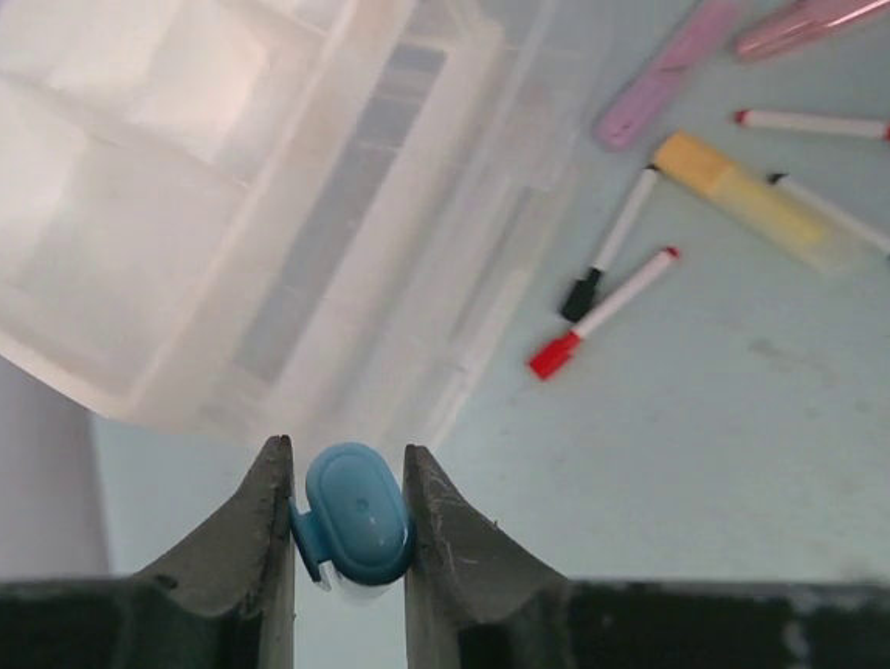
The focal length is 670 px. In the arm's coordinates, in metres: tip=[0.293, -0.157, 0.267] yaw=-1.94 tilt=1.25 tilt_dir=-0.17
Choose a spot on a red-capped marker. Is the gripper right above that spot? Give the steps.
Red-capped marker: at (549, 360)
Spot straight below the gripper: (615, 533)
Error right in the picture ≈ -0.024 m
Error up in the picture ≈ 0.100 m
Picture right, in the arm's axes = (cos(yaw), sin(yaw)) = (cos(-1.94), sin(-1.94)) = (-0.361, -0.933)
Picture up, in the arm's axes = (-sin(yaw), cos(yaw)) = (0.933, -0.361)
Move = error right × picture right + error up × picture up = -0.024 × (-0.361, -0.933) + 0.100 × (0.933, -0.361) = (0.102, -0.014) m
Target = tip + move = (0.293, -0.157) + (0.102, -0.014) = (0.395, -0.171) m
Length of the move = √(0.102² + (-0.014)²) = 0.103 m
Lined up (within 0.02 m)? 0.103 ≥ 0.02, so no
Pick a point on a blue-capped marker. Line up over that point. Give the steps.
Blue-capped marker: at (352, 531)
Spot straight below the gripper: (615, 533)
Error right in the picture ≈ 0.018 m, after correcting for the viewing angle (in raw pixels, the point is left of the landing spot)
Error up in the picture ≈ -0.020 m
Picture right, in the arm's axes = (cos(yaw), sin(yaw)) = (cos(-1.94), sin(-1.94)) = (-0.361, -0.933)
Picture up, in the arm's axes = (-sin(yaw), cos(yaw)) = (0.933, -0.361)
Move = error right × picture right + error up × picture up = 0.018 × (-0.361, -0.933) + (-0.020) × (0.933, -0.361) = (-0.025, -0.010) m
Target = tip + move = (0.293, -0.157) + (-0.025, -0.010) = (0.268, -0.167) m
Length of the move = √((-0.025)² + (-0.010)²) = 0.027 m
Lined up to begin with (within 0.02 m)? 0.027 ≥ 0.02, so no
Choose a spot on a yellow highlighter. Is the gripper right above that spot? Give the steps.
Yellow highlighter: at (690, 162)
Spot straight below the gripper: (615, 533)
Error right in the picture ≈ 0.067 m
Error up in the picture ≈ 0.200 m
Picture right, in the arm's axes = (cos(yaw), sin(yaw)) = (cos(-1.94), sin(-1.94)) = (-0.361, -0.933)
Picture up, in the arm's axes = (-sin(yaw), cos(yaw)) = (0.933, -0.361)
Move = error right × picture right + error up × picture up = 0.067 × (-0.361, -0.933) + 0.200 × (0.933, -0.361) = (0.162, -0.135) m
Target = tip + move = (0.293, -0.157) + (0.162, -0.135) = (0.455, -0.292) m
Length of the move = √(0.162² + (-0.135)²) = 0.211 m
Lined up (within 0.02 m)? 0.211 ≥ 0.02, so no
